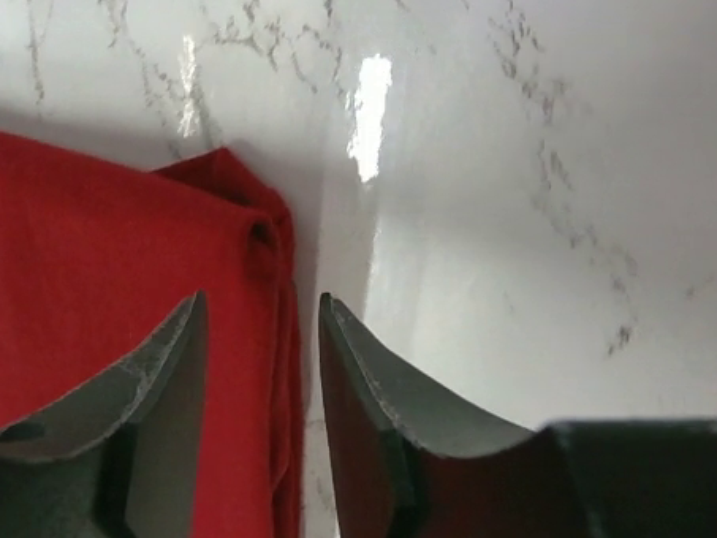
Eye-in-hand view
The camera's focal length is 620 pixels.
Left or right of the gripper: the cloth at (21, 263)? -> Left.
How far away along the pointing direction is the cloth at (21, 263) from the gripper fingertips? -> 5.4 cm.
